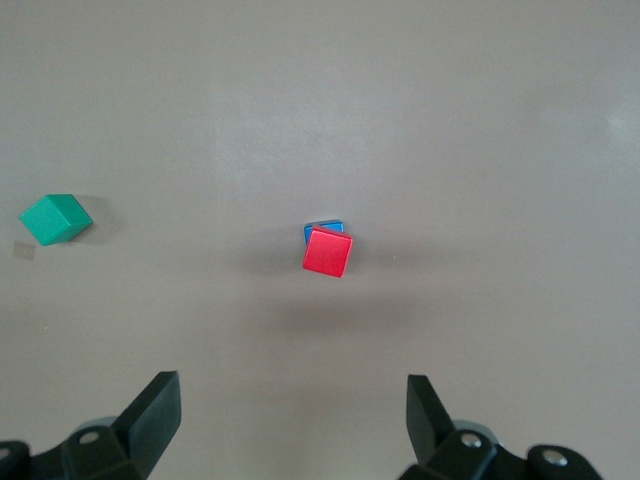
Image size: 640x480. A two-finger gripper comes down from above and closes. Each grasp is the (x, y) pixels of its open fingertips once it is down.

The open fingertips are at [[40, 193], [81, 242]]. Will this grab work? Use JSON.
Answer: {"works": true}

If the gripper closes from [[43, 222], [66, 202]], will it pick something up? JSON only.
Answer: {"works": false, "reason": "too_narrow"}

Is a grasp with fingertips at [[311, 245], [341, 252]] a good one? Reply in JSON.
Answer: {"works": false, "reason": "too_narrow"}

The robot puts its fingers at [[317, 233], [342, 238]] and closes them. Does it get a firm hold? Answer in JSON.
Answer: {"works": false, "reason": "too_narrow"}

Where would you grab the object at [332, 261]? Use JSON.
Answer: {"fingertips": [[299, 240], [354, 255]]}

